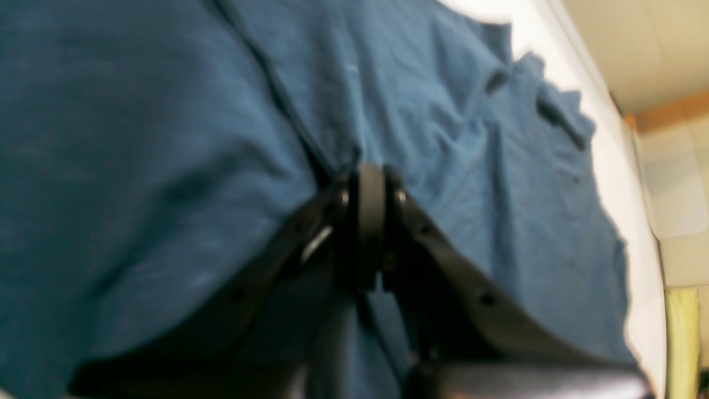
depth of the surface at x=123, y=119 4.2 inches
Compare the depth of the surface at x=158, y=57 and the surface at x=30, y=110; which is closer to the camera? The surface at x=30, y=110
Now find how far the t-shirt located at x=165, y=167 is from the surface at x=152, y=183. 0.3 inches
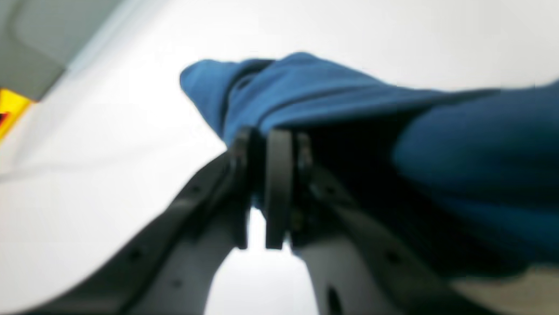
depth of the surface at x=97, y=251 12.6 inches
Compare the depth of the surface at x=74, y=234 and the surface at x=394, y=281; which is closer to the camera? The surface at x=394, y=281
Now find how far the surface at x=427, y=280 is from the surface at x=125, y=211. 13.2 inches
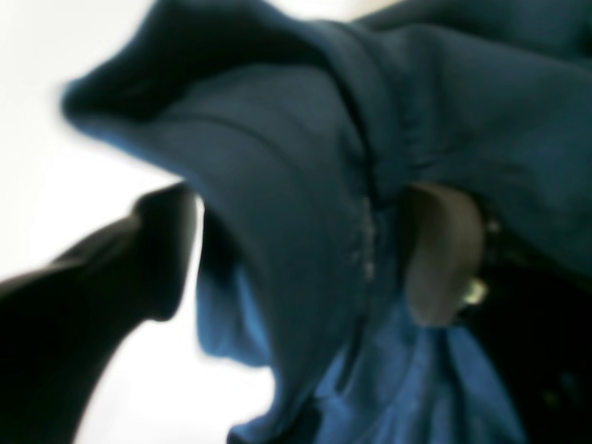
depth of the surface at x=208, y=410 7.7 inches
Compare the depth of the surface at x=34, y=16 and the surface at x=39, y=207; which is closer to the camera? The surface at x=34, y=16
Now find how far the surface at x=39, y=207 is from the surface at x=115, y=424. 6.4 inches
